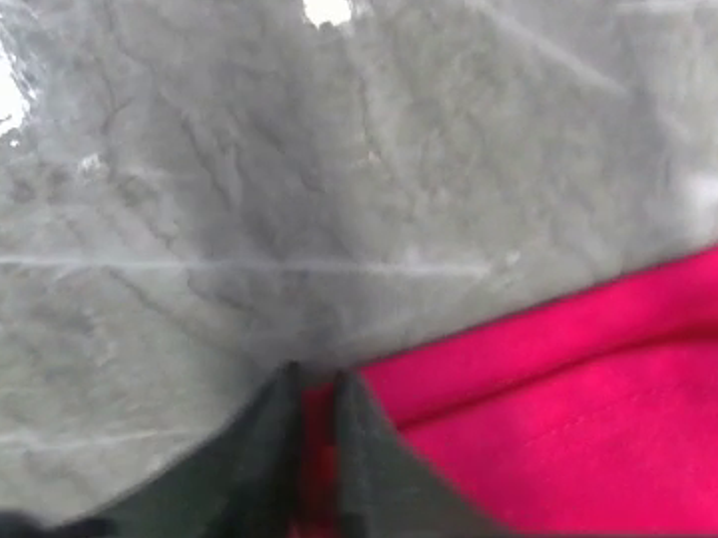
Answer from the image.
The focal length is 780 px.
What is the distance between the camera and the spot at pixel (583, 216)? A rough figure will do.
15 centimeters

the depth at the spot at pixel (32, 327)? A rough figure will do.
14 centimeters

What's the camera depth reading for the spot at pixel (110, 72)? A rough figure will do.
12 centimeters

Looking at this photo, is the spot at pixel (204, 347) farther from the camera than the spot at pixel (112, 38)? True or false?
true

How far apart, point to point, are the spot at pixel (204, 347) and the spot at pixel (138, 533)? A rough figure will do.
7 centimeters

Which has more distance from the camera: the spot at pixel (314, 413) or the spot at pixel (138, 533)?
the spot at pixel (314, 413)

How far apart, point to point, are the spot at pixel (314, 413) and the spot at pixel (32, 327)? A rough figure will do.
6 centimeters

